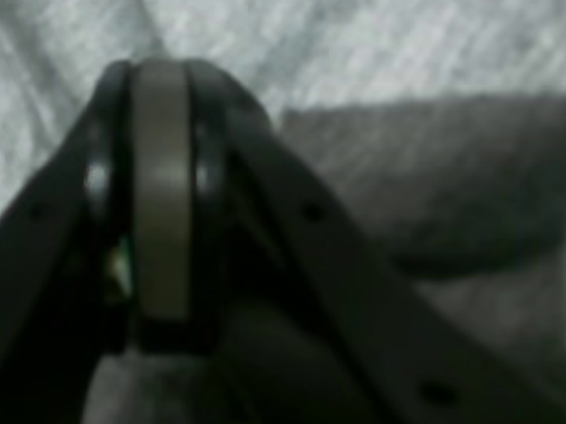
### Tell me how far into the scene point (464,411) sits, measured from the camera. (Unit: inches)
Looks like 2.4 inches.

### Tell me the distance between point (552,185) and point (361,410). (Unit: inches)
I'd say 2.3 inches.

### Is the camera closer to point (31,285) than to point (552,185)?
yes

